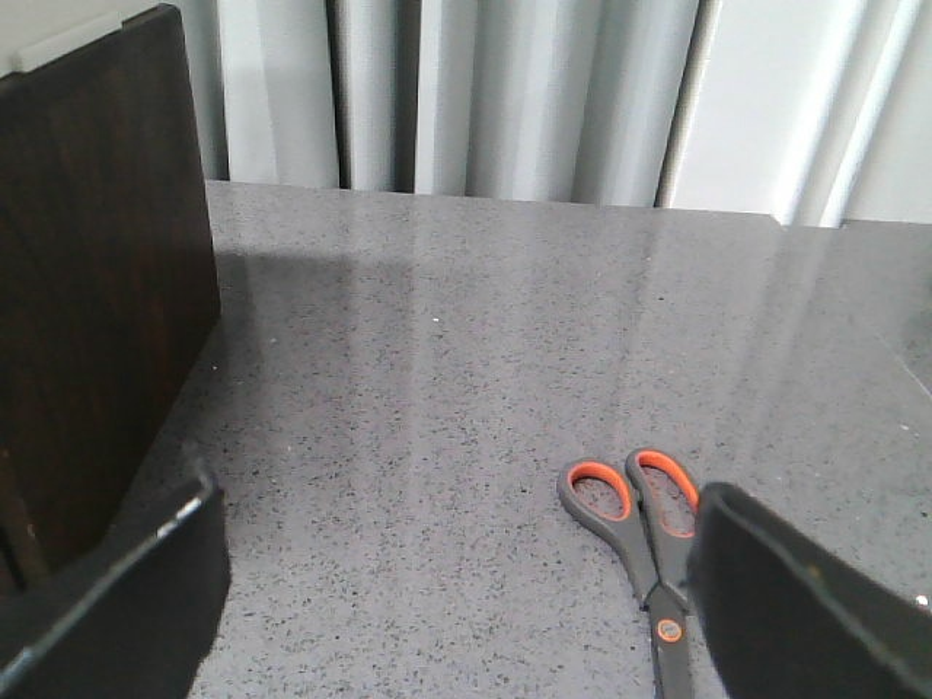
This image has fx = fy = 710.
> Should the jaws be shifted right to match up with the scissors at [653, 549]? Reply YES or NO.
YES
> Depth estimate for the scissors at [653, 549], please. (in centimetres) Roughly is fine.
Close to 36 cm.
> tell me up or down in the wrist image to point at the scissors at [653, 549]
Direction: down.
